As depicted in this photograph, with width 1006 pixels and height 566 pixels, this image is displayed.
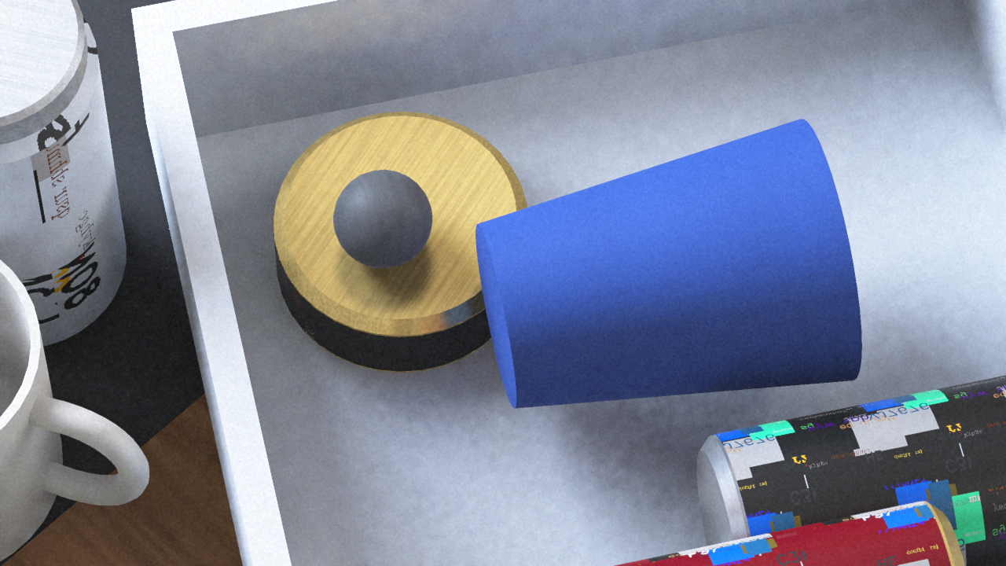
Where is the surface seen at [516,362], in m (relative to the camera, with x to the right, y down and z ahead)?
(0.004, 0.025, 1.350)

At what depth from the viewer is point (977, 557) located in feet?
4.42

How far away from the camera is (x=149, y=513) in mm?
1408

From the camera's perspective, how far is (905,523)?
130.2 centimetres

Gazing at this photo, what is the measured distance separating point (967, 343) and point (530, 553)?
166mm

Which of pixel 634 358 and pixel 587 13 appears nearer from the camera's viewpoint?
pixel 634 358

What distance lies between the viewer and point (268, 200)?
1.46 m

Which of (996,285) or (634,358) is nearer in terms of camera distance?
(634,358)

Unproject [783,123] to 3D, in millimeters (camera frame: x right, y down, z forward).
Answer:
(97, -55, 1475)

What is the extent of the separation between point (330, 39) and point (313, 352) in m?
0.10

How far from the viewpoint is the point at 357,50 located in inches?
56.85

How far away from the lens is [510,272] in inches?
53.09

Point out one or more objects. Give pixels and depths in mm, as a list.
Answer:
- cup [677,279]: 1345 mm
- can [416,293]: 1404 mm

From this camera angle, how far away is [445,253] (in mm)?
1411

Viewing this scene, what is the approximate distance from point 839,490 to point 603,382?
0.274 feet

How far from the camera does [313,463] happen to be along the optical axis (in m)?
1.41

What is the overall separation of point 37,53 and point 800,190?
243 millimetres
